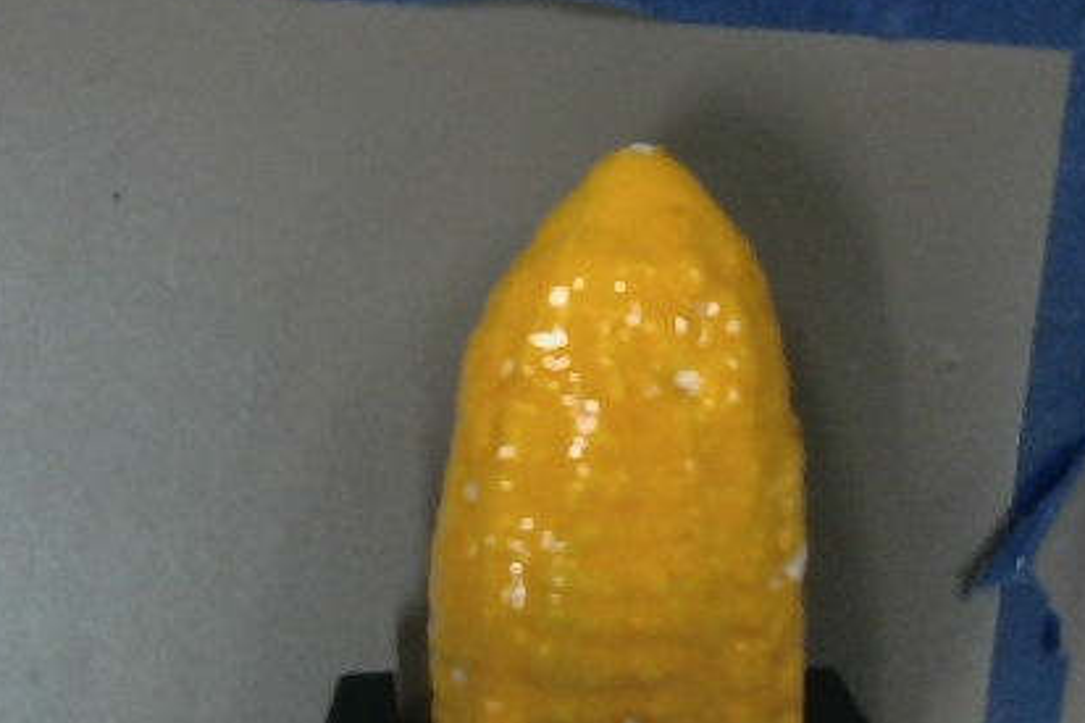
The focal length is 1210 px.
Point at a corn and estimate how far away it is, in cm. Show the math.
Location: (621, 524)
Opposite edges: (434, 540), (805, 540)
Apparent span = 805 - 434 = 371 px
Physical span ≈ 3.9 cm
Distance = focal length * physical span / apparent span = 1210 * 3.9 / 371 = 12.7 cm
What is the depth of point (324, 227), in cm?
14.8
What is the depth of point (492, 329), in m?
0.13
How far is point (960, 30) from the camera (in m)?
0.14
